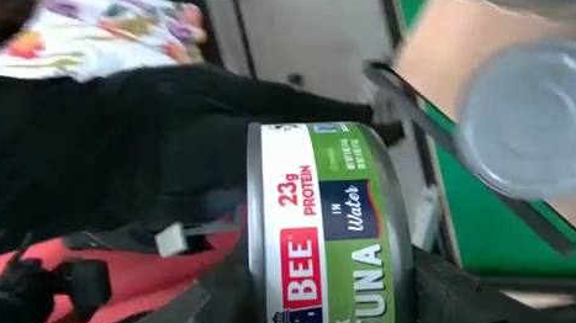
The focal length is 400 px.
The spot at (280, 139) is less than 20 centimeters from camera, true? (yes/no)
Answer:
yes
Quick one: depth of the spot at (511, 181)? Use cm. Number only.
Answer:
22.2
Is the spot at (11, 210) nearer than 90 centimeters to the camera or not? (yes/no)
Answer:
yes
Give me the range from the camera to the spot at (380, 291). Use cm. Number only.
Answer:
8.1
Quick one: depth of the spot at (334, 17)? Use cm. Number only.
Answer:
171.9
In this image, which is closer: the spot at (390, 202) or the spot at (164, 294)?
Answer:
spot at (390, 202)
